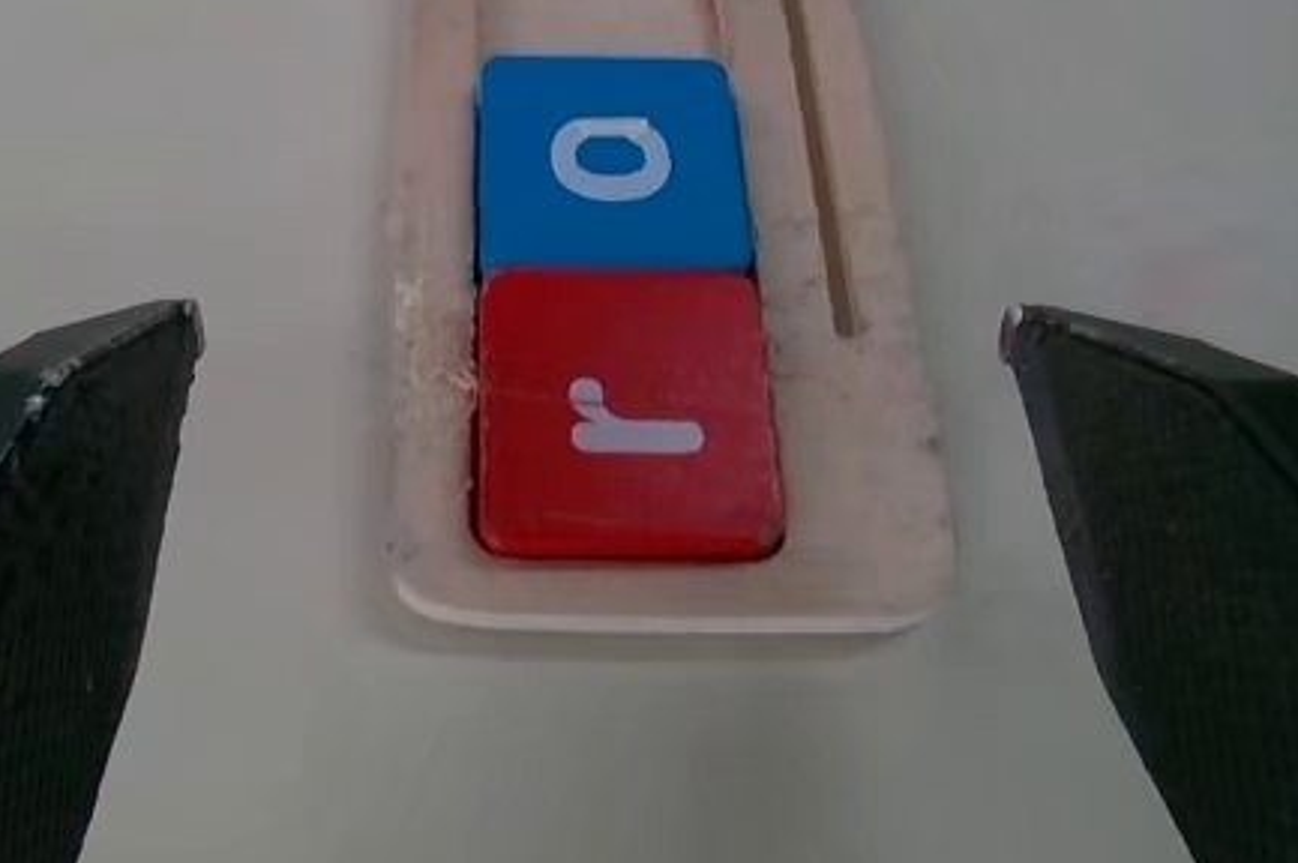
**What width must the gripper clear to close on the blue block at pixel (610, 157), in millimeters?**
From the image, the width of the blue block at pixel (610, 157) is estimated at 31 millimeters.

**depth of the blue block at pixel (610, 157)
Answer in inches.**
Along the camera's viewing axis, the blue block at pixel (610, 157) is 5.5 inches out.

